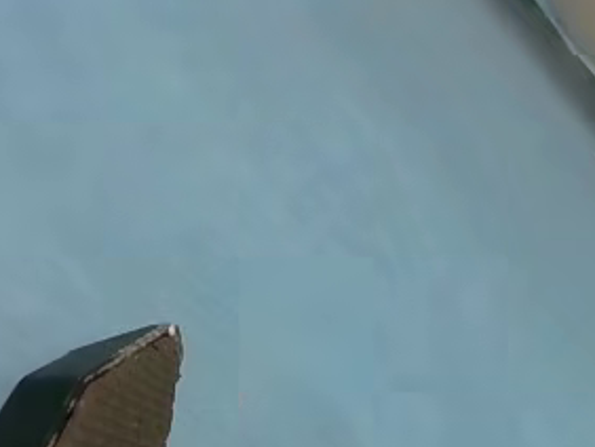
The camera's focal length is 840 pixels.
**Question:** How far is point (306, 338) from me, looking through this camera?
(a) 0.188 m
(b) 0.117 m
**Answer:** (a) 0.188 m

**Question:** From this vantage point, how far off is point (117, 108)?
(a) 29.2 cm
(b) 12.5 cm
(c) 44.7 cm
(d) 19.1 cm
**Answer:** (d) 19.1 cm

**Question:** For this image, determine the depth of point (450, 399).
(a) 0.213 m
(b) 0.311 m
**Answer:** (a) 0.213 m

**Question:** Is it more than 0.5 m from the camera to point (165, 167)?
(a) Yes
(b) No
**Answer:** (b) No

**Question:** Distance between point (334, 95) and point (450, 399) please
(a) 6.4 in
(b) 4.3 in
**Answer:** (b) 4.3 in

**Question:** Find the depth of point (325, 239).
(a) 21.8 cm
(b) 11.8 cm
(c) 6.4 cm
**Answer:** (a) 21.8 cm

